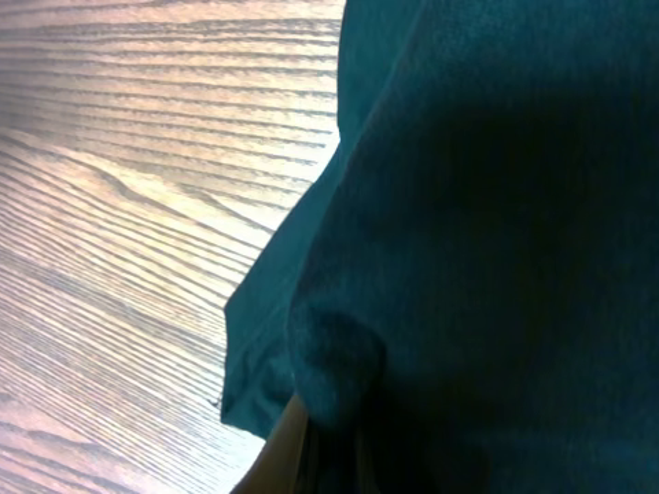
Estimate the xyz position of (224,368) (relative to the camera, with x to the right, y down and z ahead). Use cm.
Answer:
(-5.3, 6.1, 22.4)

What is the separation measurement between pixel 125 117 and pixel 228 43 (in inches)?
2.75

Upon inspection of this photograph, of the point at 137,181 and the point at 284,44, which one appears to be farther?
the point at 137,181

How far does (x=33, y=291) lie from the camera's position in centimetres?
26.8

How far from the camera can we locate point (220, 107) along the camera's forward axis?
213 mm

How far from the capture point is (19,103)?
25.8 cm

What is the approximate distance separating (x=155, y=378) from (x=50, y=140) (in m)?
0.147

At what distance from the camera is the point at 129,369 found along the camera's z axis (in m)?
0.247

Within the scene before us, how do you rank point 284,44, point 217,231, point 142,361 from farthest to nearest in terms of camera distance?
point 142,361, point 217,231, point 284,44

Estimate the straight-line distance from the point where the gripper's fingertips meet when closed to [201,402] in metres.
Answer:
0.160

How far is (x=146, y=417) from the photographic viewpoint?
24.6 cm

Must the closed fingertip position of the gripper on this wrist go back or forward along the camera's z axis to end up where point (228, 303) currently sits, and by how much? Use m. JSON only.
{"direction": "forward", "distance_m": 0.125}

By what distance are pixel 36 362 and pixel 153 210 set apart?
0.433 ft

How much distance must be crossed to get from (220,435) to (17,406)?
0.151m

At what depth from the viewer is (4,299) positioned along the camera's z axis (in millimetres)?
277

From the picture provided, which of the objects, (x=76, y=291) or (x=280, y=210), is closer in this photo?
(x=280, y=210)

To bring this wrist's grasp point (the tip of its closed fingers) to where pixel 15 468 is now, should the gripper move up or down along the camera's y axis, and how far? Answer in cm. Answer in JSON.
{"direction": "down", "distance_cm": 10.9}

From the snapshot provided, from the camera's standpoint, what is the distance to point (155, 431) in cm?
24.4

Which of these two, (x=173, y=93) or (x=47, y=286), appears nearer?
(x=173, y=93)

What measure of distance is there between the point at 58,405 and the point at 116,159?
0.506ft

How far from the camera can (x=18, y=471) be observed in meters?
0.287

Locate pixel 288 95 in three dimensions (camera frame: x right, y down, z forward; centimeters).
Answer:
(-1.8, -6.8, 20.0)

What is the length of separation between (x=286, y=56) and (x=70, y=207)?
15.1 cm

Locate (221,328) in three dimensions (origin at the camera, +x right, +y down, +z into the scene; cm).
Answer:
(-5.4, 4.1, 22.4)

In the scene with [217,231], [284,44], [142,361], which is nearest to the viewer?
[284,44]

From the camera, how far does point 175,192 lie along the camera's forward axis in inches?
8.90

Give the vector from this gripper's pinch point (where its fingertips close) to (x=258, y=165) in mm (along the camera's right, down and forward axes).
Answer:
(-34, -73, 114)
